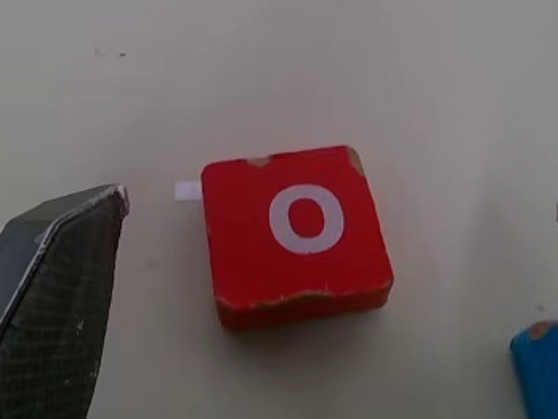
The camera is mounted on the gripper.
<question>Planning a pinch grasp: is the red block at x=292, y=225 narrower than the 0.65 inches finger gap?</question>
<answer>no</answer>
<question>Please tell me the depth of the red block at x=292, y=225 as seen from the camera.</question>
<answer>It's roughly 4.4 inches from the lens.</answer>
